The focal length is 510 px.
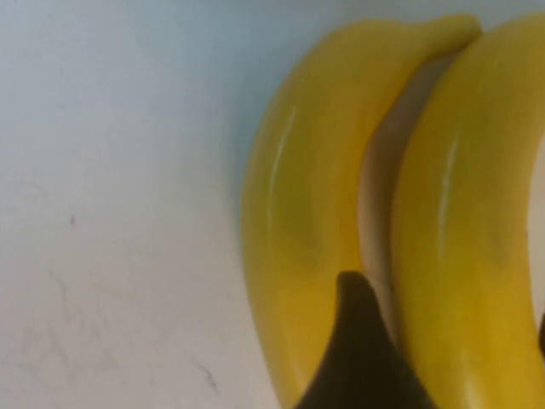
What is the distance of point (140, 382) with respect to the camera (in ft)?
0.574

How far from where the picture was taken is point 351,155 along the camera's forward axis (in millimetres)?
157

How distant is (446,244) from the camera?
13.9 cm

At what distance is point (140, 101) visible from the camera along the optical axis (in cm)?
18.7

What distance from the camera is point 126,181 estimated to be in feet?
0.602

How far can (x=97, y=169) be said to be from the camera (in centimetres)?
18.4

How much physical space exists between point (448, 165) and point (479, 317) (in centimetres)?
4.1

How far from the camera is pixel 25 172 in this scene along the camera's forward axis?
0.600 ft

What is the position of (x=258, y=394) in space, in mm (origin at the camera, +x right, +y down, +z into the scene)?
(-2, 63, 177)

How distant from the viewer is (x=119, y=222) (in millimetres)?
181

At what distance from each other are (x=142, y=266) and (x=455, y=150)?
0.109 metres

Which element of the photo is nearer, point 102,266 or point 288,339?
point 288,339

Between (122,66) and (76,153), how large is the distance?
3.6 centimetres

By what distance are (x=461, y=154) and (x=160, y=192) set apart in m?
0.101

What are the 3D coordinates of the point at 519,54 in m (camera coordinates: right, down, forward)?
(0.077, -0.047, 0.156)

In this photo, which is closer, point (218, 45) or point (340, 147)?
point (340, 147)

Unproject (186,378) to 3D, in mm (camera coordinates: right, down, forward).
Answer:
(-27, 58, 176)

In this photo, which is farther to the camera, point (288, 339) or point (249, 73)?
point (249, 73)

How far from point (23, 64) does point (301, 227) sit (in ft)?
0.398

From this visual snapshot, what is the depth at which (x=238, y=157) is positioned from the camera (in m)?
0.186
